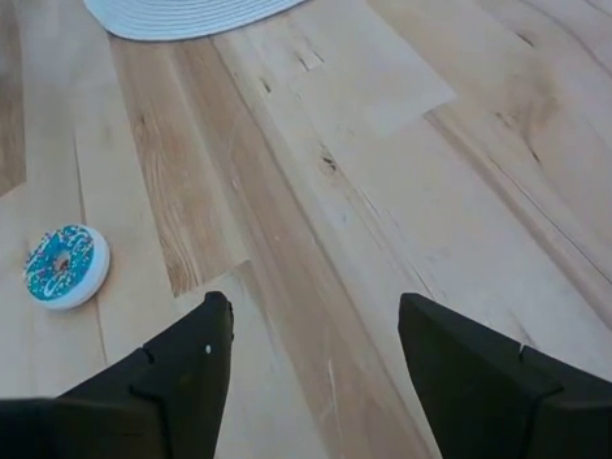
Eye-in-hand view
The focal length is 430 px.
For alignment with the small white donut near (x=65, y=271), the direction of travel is left.
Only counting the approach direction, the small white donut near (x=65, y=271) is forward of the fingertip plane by 0.108 metres.
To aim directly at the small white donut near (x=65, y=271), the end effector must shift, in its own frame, down.
